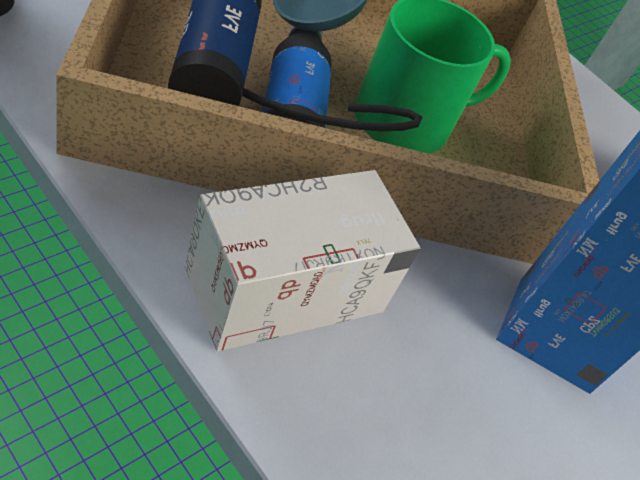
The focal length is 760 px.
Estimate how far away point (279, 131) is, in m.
0.52
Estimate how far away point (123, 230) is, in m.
0.53
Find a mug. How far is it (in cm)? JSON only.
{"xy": [427, 75], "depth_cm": 58.9}
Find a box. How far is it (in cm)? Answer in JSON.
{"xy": [296, 256], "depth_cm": 45.4}
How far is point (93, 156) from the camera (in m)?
0.56
